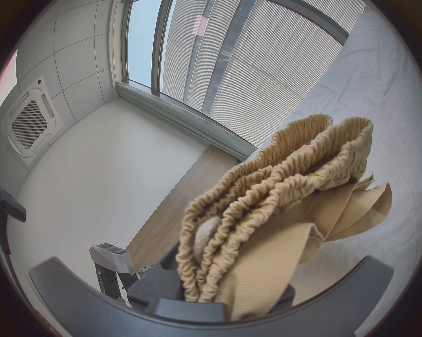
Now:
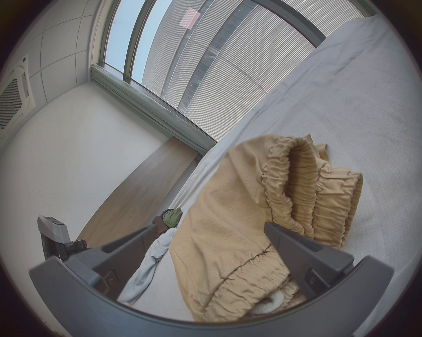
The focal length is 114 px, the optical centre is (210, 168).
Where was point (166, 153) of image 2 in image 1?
[207, 162]
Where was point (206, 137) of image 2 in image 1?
[243, 141]
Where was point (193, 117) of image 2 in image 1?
[229, 124]
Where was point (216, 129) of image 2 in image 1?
[254, 133]
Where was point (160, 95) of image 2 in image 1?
[192, 105]
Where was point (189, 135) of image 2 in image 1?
[228, 142]
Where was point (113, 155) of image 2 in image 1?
[155, 168]
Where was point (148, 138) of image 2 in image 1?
[186, 149]
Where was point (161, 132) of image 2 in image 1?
[198, 141]
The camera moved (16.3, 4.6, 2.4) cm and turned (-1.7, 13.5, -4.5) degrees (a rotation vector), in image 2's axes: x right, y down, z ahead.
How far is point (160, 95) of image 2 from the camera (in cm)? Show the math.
In image 1: (192, 105)
Lens distortion: too large to triangulate
Depth by eye ≈ 119.7 cm
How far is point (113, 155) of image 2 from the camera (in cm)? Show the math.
In image 1: (155, 168)
Lens distortion: too large to triangulate
Depth by eye ≈ 94.2 cm
